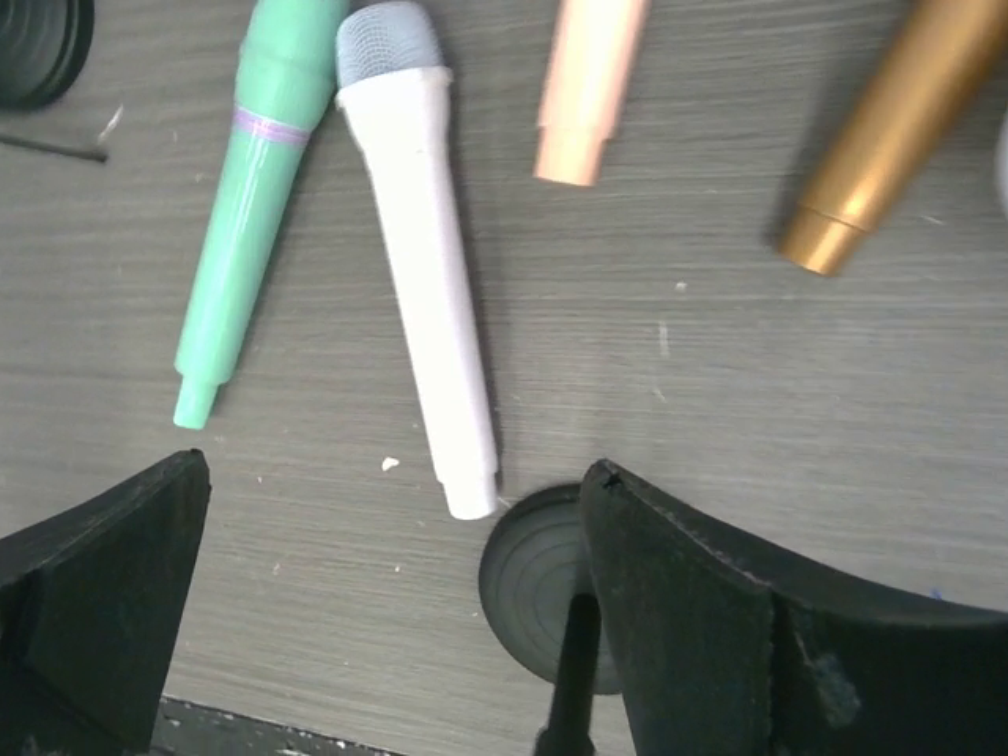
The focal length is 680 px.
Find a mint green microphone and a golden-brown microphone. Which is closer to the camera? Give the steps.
Mint green microphone: at (285, 71), depth ≈ 29.1 cm
Golden-brown microphone: at (944, 54), depth ≈ 23.0 cm
Compare the depths: 23.0 < 29.1
Closer to the camera: golden-brown microphone
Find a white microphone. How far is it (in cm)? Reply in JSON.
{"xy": [391, 71], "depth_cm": 27.4}
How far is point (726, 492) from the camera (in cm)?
31.8
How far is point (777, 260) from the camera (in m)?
0.287
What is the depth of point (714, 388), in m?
0.308
